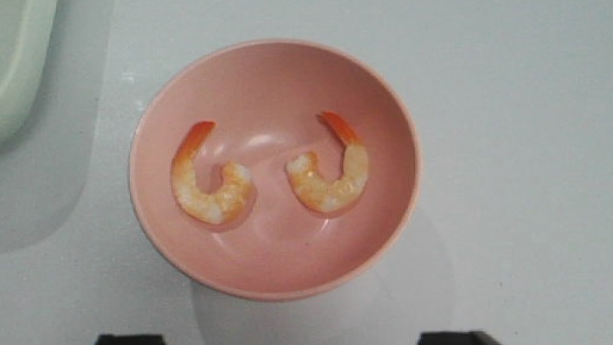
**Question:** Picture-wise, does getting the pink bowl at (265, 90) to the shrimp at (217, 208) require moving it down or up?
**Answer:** down

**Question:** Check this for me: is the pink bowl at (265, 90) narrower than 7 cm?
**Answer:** no

